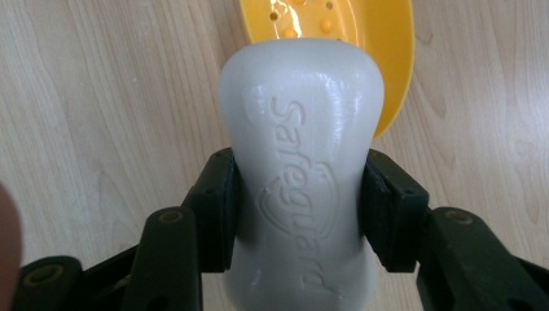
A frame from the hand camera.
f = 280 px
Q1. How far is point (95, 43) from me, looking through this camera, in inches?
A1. about 6.3 inches

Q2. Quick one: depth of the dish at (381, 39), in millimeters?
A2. about 152 millimeters

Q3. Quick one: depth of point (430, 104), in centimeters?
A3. about 19.0 centimeters

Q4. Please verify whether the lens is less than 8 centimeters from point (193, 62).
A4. no

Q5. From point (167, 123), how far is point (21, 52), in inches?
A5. about 3.4 inches

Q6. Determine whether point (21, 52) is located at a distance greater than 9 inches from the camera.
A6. no

